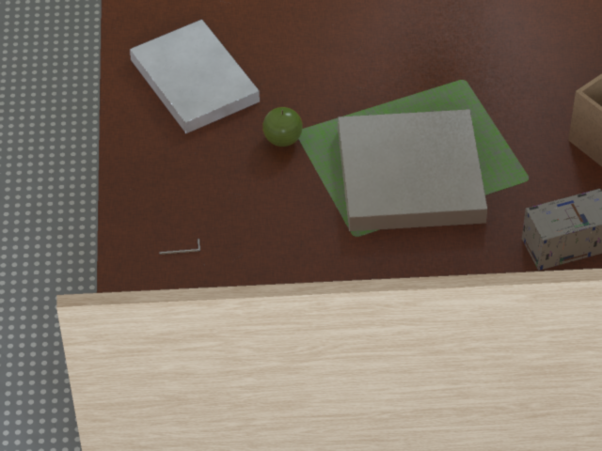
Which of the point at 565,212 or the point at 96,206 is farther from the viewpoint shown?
the point at 96,206

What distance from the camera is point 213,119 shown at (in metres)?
3.23

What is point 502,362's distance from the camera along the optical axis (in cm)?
262.2

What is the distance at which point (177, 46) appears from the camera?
3.31 metres

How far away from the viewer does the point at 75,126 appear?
13.509 ft

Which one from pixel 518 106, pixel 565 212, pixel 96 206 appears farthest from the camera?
pixel 96 206

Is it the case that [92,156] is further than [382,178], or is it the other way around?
[92,156]

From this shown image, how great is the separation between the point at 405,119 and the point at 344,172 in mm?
156

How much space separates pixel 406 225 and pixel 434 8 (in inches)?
20.26

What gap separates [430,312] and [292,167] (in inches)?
27.84

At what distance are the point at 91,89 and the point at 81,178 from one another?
0.846ft

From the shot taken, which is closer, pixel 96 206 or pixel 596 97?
pixel 596 97

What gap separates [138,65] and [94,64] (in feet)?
3.12

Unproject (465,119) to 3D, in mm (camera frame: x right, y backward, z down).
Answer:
(276, -3188, -178)

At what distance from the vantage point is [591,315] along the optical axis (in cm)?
254.9

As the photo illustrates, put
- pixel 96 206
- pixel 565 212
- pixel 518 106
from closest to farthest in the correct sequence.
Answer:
pixel 565 212
pixel 518 106
pixel 96 206

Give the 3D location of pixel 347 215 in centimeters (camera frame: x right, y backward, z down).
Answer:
(7.6, -310.0, -1.6)

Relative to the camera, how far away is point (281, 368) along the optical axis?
260.4cm

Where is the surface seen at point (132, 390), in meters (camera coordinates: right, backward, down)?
(-0.233, -2.624, 0.228)

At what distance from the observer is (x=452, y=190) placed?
308.9 centimetres

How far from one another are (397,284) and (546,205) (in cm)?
59.7

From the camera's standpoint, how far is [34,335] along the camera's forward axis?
12.337 ft

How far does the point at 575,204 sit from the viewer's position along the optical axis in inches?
118.71
